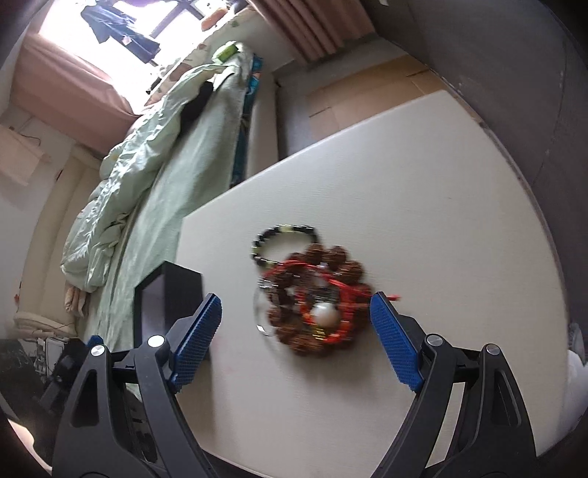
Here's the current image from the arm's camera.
### What's the depth to the spot at pixel column 460, row 262? Answer in mm. A rough figure will do.
126

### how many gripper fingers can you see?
two fingers

### So how far is the spot at pixel column 282, row 325 from the spot at pixel column 434, row 99? Answer in mm. A rough figure will do.
277

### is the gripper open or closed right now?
it's open

### From the white table located at column 423, row 206, how far is the spot at pixel column 183, row 353? Answer in mm. A rough figure will do.
182

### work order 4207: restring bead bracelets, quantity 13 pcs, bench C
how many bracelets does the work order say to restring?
13 pcs

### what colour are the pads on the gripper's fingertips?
the pads on the gripper's fingertips are blue.

